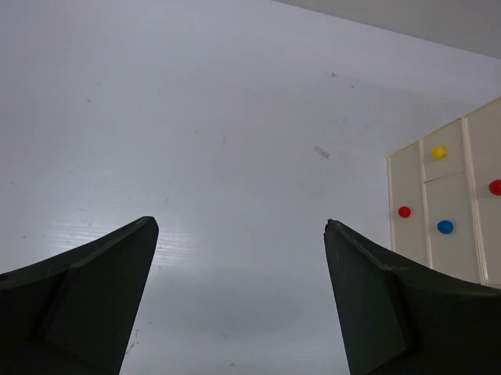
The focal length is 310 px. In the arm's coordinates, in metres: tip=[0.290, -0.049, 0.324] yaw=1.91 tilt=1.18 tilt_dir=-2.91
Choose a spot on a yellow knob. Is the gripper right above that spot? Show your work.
Yellow knob: pixel (439, 152)
Spot straight below the gripper: (190, 260)
Offset right in the image ≈ 0.341 m
Offset up in the image ≈ 0.154 m
Image right, in the arm's axes = (cos(yaw), sin(yaw)) = (cos(1.91), sin(1.91)) = (-0.333, 0.943)
Image up, in the arm's axes = (-sin(yaw), cos(yaw)) = (-0.943, -0.333)
Move = offset right × image right + offset up × image up = 0.341 × (-0.333, 0.943) + 0.154 × (-0.943, -0.333) = (-0.259, 0.270) m
New position = tip + move = (0.290, -0.049) + (-0.259, 0.270) = (0.031, 0.221) m
Length of the move = √((-0.259)² + 0.270²) = 0.374 m
Lined up (within 0.02 m)? 0.374 ≥ 0.02, so no
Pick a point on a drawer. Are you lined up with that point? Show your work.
Drawer: pixel (448, 137)
Spot straight below the gripper: (190, 260)
Offset right in the image ≈ 0.349 m
Offset up in the image ≈ 0.176 m
Image right, in the arm's axes = (cos(yaw), sin(yaw)) = (cos(1.91), sin(1.91)) = (-0.333, 0.943)
Image up, in the arm's axes = (-sin(yaw), cos(yaw)) = (-0.943, -0.333)
Move = offset right × image right + offset up × image up = 0.349 × (-0.333, 0.943) + 0.176 × (-0.943, -0.333) = (-0.282, 0.270) m
New position = tip + move = (0.290, -0.049) + (-0.282, 0.270) = (0.008, 0.221) m
Length of the move = √((-0.282)² + 0.270²) = 0.390 m
Lined up (within 0.02 m)? 0.390 ≥ 0.02, so no
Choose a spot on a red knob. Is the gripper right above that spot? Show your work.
Red knob: pixel (404, 211)
Spot straight below the gripper: (190, 260)
Offset right in the image ≈ 0.339 m
Offset up in the image ≈ 0.083 m
Image right, in the arm's axes = (cos(yaw), sin(yaw)) = (cos(1.91), sin(1.91)) = (-0.333, 0.943)
Image up, in the arm's axes = (-sin(yaw), cos(yaw)) = (-0.943, -0.333)
Move = offset right × image right + offset up × image up = 0.339 × (-0.333, 0.943) + 0.083 × (-0.943, -0.333) = (-0.191, 0.292) m
New position = tip + move = (0.290, -0.049) + (-0.191, 0.292) = (0.099, 0.243) m
Length of the move = √((-0.191)² + 0.292²) = 0.349 m
Lined up (within 0.02 m)? 0.349 ≥ 0.02, so no
